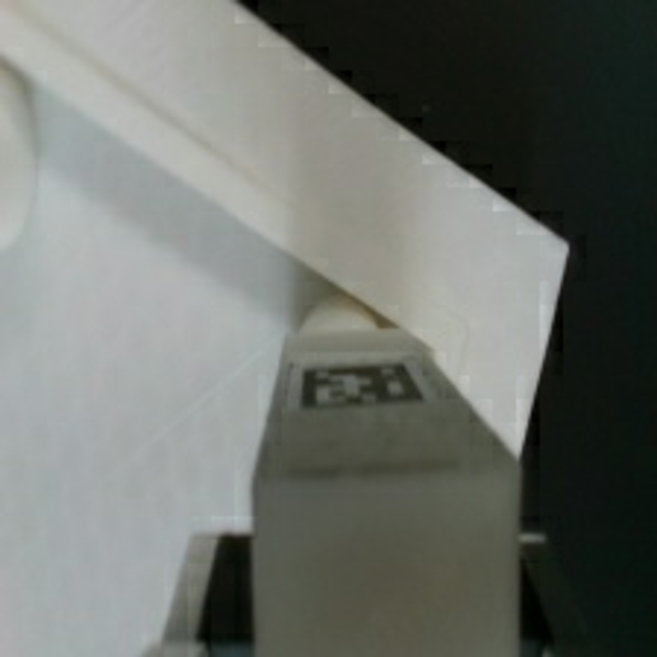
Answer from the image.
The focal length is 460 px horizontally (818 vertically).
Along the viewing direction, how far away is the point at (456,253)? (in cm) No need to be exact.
Close to 12 cm.

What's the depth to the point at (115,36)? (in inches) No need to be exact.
The depth is 4 in.

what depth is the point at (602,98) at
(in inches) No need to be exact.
About 6 in from the camera.

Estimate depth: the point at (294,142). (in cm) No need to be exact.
11 cm from the camera.

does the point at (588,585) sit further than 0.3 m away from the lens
No.

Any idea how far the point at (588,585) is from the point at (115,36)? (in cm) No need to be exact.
It comes to 17 cm.

